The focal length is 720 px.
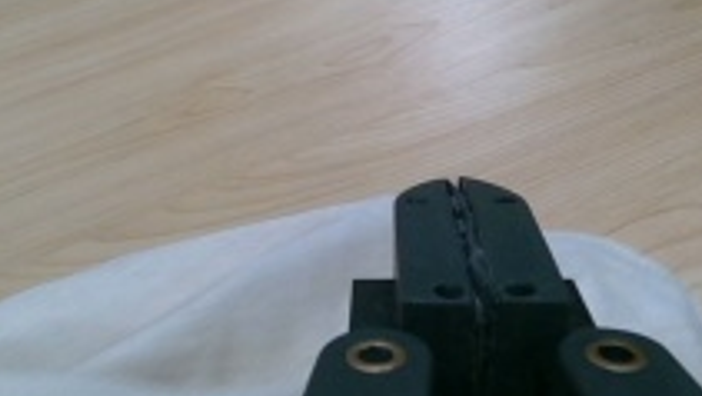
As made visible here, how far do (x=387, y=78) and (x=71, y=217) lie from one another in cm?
14.8

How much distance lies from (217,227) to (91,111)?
0.324 ft

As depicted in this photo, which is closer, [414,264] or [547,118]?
[414,264]

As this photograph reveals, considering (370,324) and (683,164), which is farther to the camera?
(683,164)

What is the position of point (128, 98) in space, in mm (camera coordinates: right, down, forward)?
(-102, -46, 336)

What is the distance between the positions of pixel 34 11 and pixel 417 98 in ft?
0.708

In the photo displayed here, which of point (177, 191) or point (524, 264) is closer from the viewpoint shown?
point (524, 264)

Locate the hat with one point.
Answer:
(4, 384)

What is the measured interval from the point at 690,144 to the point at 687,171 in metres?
0.016

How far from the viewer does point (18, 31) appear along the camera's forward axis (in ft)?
1.235

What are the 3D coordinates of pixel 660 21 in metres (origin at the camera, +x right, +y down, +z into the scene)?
(0.149, -0.085, 0.341)

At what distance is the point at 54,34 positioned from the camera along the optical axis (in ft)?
1.222

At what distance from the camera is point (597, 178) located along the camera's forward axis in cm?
28.1

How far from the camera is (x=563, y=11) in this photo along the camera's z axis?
35.2cm

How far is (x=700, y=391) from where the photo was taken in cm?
6.5

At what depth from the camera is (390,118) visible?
31.3 cm

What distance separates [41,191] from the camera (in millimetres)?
301

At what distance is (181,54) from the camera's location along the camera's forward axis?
0.353 metres
